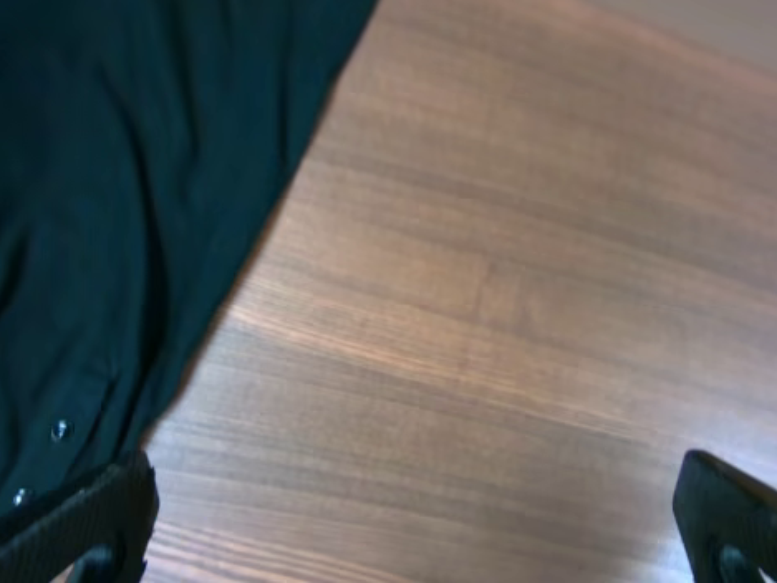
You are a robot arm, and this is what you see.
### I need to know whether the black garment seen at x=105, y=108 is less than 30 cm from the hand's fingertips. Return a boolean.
false

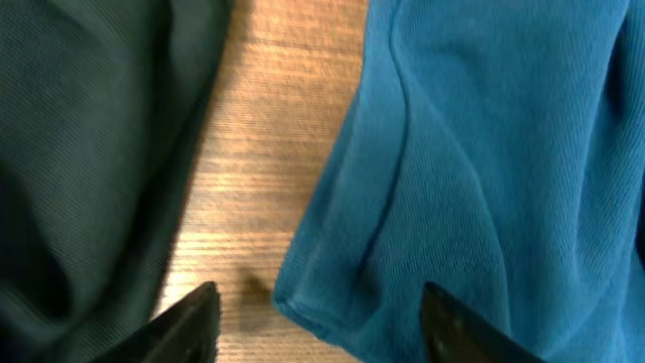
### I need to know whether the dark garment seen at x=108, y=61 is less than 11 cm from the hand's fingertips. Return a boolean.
true

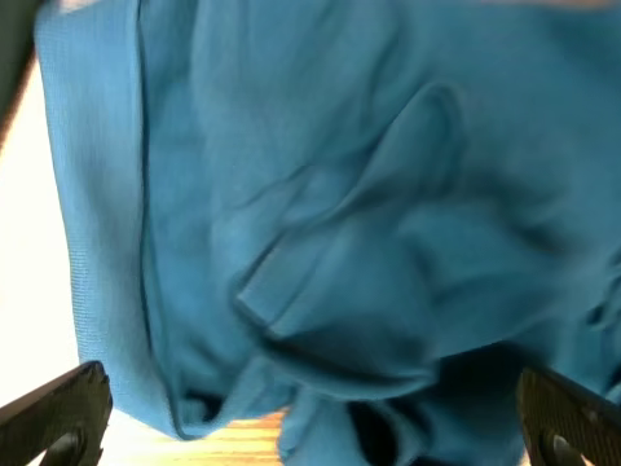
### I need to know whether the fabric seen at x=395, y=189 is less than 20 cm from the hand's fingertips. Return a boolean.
true

